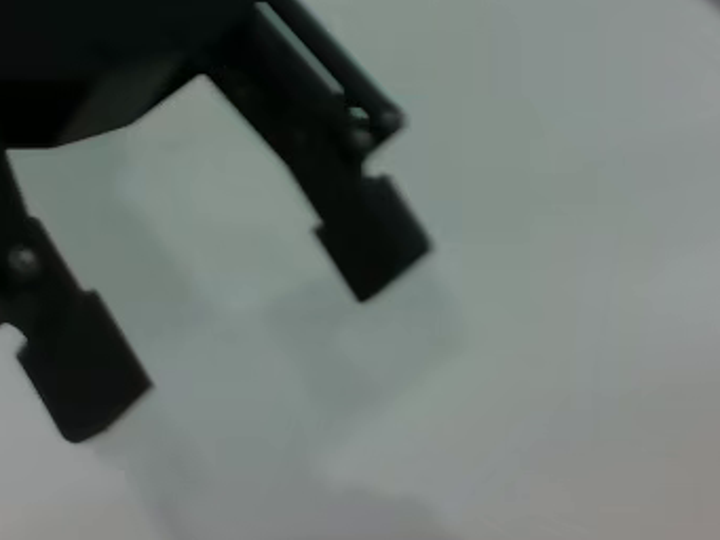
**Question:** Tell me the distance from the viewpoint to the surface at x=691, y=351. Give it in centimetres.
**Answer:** about 47.2 cm

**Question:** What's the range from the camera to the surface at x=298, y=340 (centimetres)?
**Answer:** about 45.8 cm

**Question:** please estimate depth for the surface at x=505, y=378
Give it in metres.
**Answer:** about 0.453 m

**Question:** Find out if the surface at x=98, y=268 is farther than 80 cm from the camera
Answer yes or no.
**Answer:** no

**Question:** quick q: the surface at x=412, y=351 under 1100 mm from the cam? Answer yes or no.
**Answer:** yes

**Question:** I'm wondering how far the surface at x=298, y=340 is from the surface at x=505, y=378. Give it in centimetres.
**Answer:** about 7.4 cm

